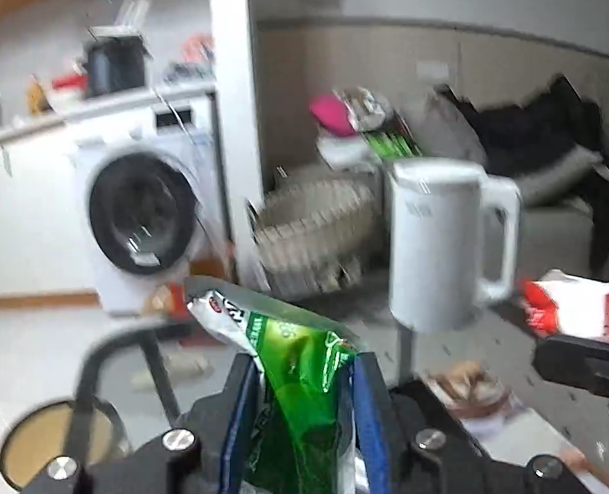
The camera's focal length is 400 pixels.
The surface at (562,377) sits 12 cm from the camera.
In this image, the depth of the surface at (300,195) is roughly 155 cm.
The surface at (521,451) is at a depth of 31 cm.
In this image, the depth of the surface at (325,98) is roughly 168 cm.
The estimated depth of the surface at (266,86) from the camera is 183 cm.
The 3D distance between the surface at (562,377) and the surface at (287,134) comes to 189 cm.
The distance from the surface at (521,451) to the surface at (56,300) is 194 cm.
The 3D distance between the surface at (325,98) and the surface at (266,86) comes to 34 cm.
